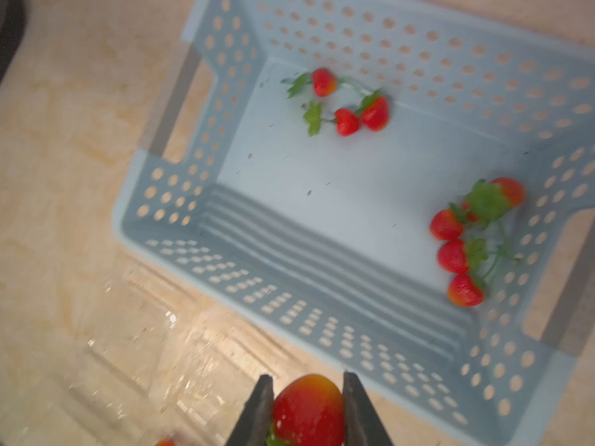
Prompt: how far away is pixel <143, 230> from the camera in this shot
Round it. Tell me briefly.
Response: 0.20m.

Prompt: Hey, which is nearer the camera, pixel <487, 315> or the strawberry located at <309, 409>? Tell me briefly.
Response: The strawberry located at <309, 409>, it seems.

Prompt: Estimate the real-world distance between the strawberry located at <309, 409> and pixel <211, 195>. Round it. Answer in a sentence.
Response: They're about 0.22m apart.

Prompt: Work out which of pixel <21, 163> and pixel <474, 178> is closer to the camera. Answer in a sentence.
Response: Pixel <474, 178> is closer to the camera.

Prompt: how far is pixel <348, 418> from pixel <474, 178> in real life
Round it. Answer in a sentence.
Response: I get 0.21m.

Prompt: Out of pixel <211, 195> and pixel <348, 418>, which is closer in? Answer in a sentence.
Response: Pixel <348, 418> is nearer the lens.

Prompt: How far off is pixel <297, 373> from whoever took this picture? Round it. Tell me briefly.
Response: About 0.23m.

